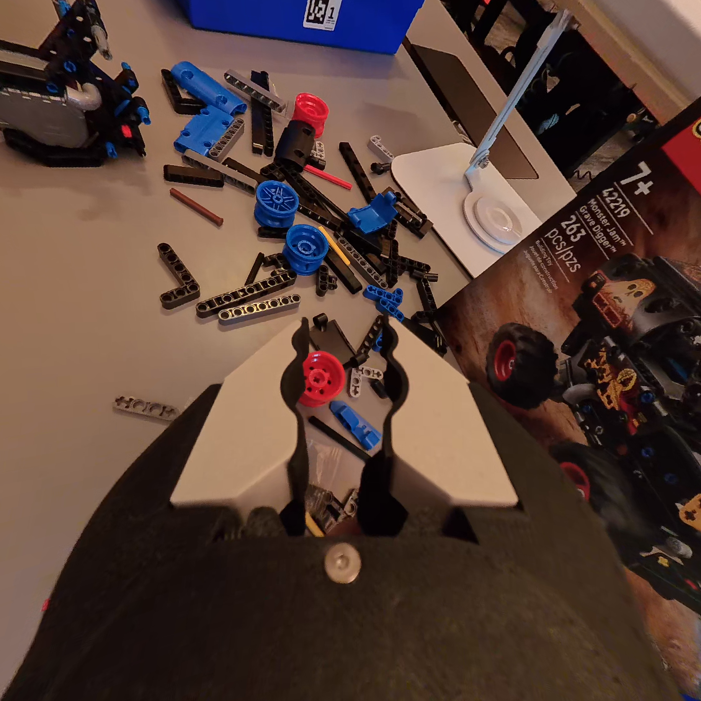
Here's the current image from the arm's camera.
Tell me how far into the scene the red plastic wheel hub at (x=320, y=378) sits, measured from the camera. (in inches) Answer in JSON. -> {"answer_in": 7.6}
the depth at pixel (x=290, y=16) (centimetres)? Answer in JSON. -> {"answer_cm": 31.5}
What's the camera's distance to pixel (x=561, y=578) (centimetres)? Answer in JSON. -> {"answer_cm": 5.2}
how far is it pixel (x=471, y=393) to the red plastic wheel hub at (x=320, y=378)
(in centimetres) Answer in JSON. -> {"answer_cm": 11.6}
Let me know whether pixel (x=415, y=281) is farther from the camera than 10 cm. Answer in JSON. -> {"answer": true}
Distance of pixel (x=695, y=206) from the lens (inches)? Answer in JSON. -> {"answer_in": 4.9}
